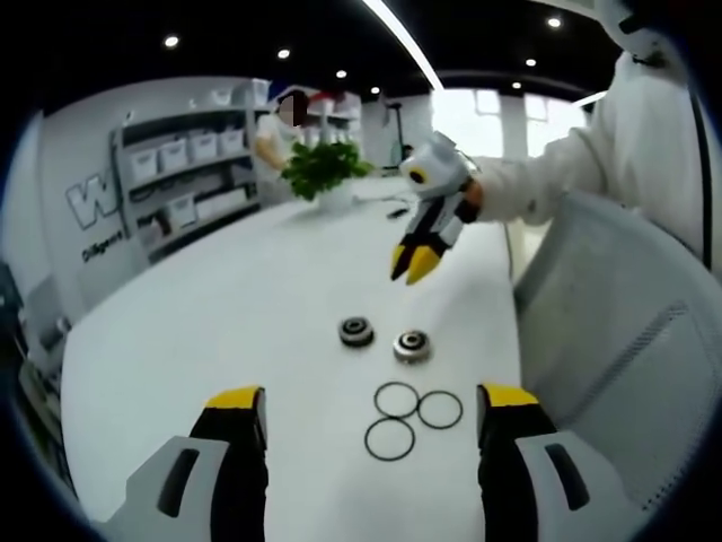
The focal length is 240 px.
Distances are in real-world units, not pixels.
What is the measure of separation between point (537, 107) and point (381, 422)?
6.040 m

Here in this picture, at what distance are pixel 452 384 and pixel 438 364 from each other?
0.105ft

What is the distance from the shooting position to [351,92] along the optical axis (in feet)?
13.187

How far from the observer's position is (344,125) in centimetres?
382.4

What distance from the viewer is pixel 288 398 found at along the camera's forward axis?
0.221 meters

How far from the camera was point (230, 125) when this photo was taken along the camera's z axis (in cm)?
213.3

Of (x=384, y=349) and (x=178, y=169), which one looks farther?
(x=178, y=169)

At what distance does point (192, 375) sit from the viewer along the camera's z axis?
24.2 centimetres

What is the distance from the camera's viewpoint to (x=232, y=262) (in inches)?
22.90

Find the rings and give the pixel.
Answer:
[389,439]

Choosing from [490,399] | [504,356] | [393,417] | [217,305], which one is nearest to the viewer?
[490,399]

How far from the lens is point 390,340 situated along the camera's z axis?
0.945 feet

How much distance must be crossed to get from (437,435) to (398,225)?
0.591 metres

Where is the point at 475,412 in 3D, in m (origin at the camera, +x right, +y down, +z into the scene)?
(0.102, 0.129, 0.183)

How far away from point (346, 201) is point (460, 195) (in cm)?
71.2

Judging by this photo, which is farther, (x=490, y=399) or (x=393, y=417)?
(x=393, y=417)

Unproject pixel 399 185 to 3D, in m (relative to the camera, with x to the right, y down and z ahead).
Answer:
(0.202, -0.562, 1.413)

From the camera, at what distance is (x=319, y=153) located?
0.792m
